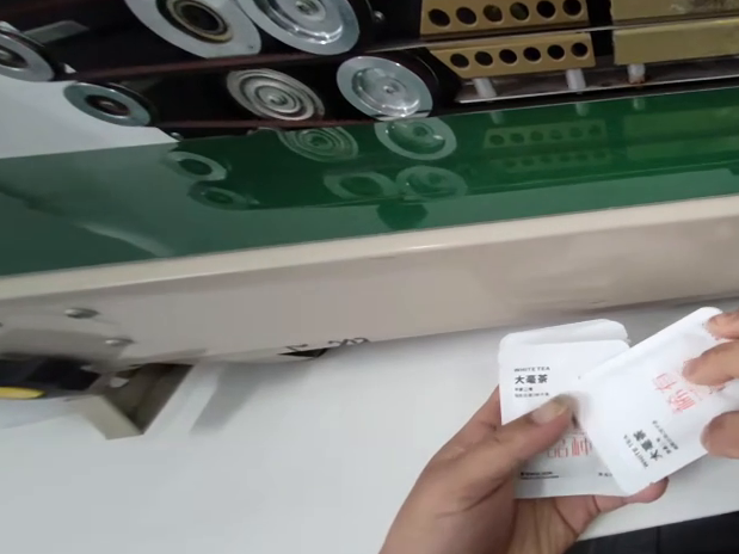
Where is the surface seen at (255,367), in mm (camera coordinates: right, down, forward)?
(-68, 85, 382)

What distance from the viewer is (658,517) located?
0.506 feet

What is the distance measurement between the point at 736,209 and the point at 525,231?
0.10 m

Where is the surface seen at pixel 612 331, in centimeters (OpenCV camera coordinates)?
(10.0, 3.8, 16.7)

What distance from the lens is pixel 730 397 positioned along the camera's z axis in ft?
0.36

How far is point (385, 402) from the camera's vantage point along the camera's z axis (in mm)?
341

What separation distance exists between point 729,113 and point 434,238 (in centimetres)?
23.0

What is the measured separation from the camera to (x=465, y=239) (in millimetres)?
184

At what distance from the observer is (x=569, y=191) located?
0.33 metres

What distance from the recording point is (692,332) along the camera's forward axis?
0.13m

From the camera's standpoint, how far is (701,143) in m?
0.21

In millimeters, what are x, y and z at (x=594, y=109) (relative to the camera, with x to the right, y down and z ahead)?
(126, -153, 231)

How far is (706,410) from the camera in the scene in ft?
0.38

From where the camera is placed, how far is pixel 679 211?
0.13 m

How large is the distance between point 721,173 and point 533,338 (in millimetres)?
265
